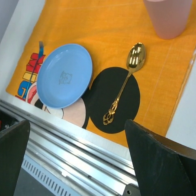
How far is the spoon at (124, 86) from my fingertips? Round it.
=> ~10 inches
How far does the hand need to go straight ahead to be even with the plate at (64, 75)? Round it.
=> ~11 inches
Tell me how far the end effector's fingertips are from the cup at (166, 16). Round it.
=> ~11 inches
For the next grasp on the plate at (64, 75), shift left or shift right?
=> left
